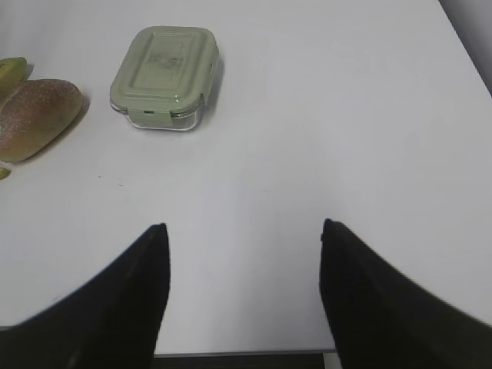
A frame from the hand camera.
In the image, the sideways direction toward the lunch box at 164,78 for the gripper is left.
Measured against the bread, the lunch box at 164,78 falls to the right in the image.
